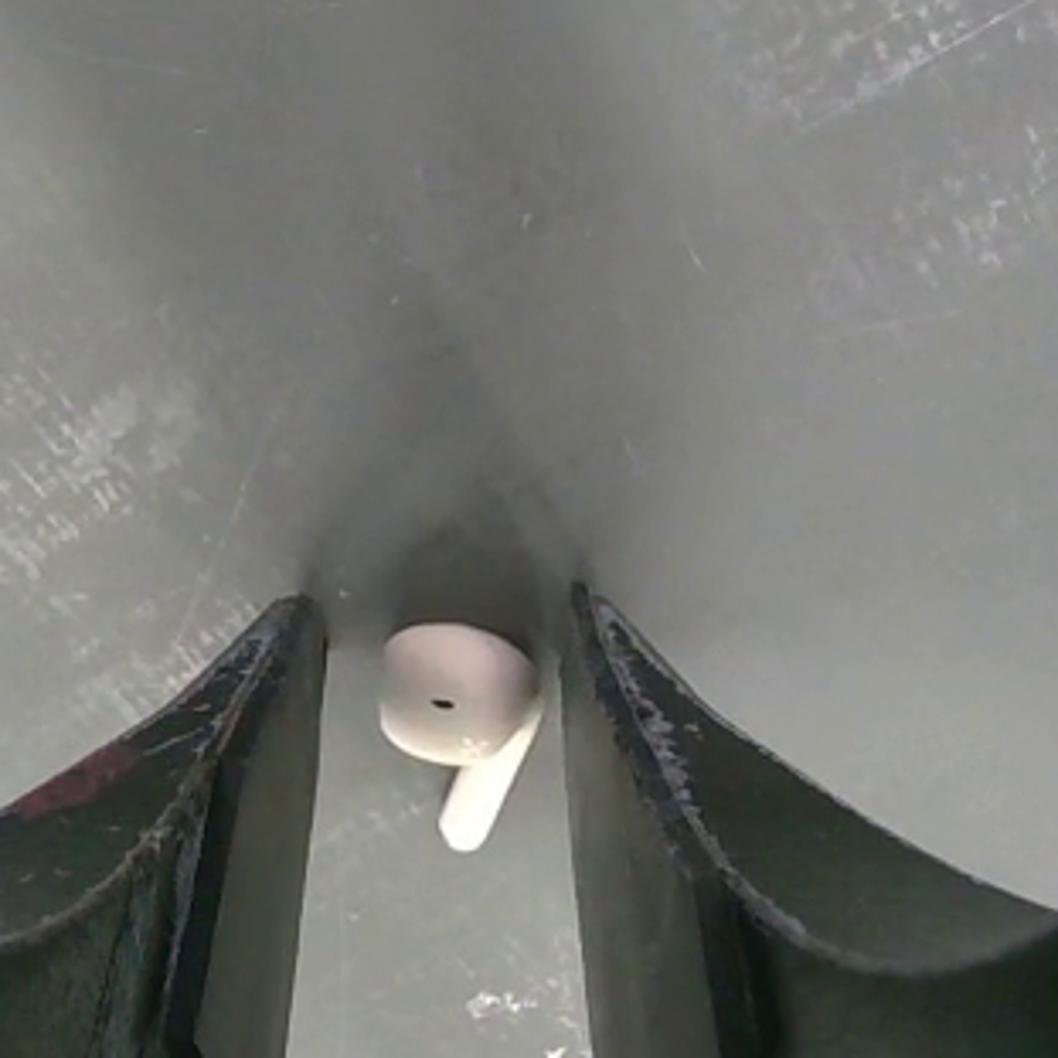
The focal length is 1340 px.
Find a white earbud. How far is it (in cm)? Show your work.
Pixel: (457, 705)
Edges: (389, 736), (532, 736)
Size in pixels = 532 - 389 = 143 px
Actual size ≈ 1.7 cm
Depth = focal length * actual size / size in pixels = 1340 * 1.7 / 143 = 15.9 cm
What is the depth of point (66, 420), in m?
0.14
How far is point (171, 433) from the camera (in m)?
0.14
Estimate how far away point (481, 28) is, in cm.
12.4
